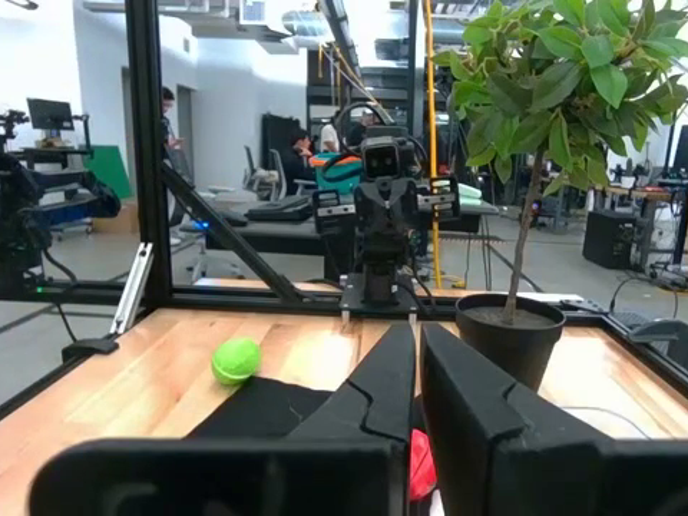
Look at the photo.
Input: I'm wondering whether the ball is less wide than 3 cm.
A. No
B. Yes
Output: A
